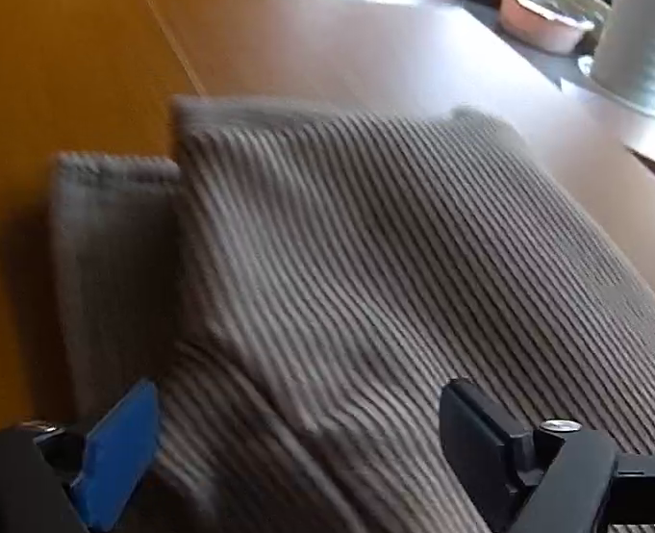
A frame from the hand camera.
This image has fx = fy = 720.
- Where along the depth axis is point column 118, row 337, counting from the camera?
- 0.20 m
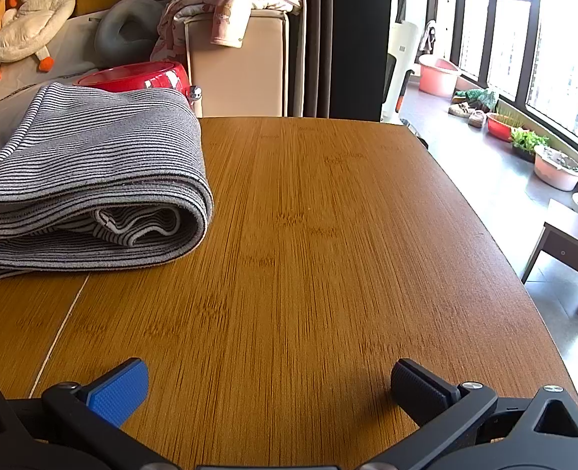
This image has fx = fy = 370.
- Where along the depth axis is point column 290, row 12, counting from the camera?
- 0.91 m
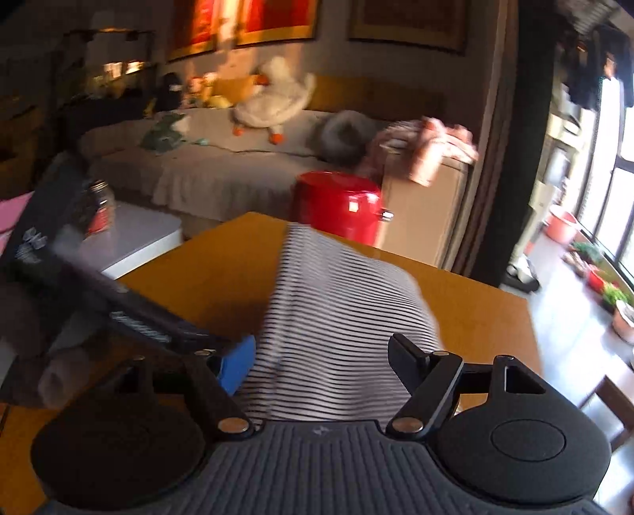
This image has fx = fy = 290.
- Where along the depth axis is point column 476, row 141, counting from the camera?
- 0.89 m
